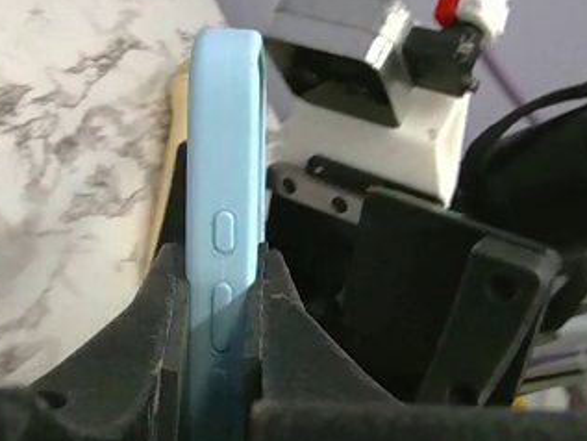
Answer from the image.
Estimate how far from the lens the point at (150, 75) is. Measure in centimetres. 63 cm
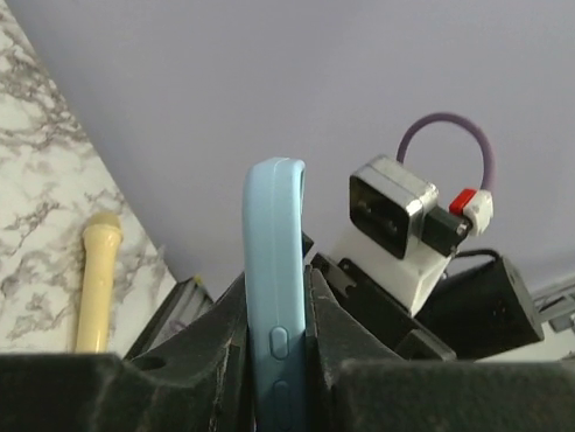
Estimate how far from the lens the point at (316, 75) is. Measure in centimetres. 70 cm
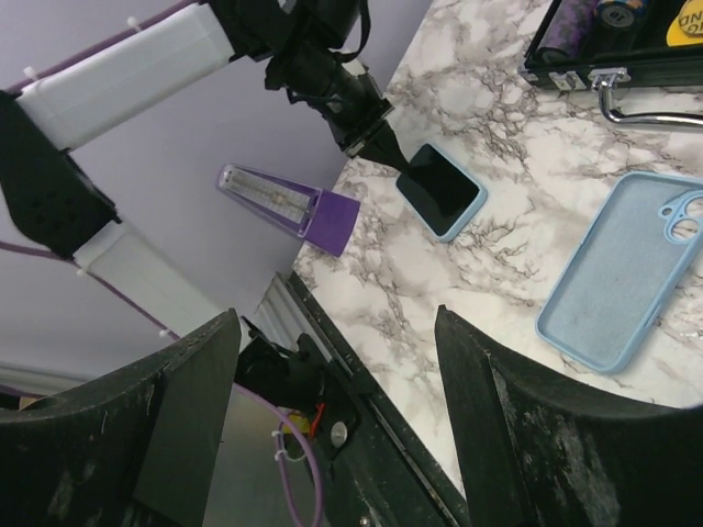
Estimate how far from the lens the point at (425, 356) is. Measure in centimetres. 46 cm
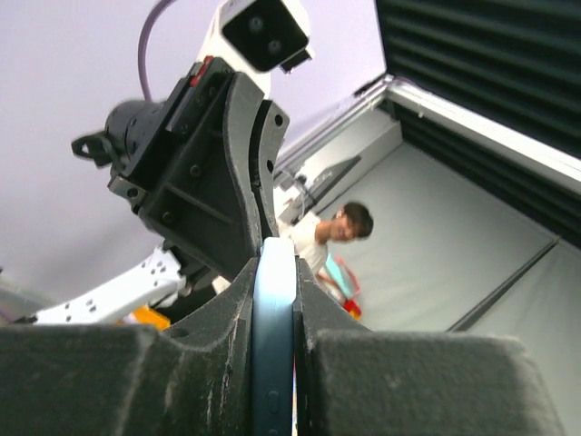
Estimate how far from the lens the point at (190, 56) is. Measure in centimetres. 62 cm
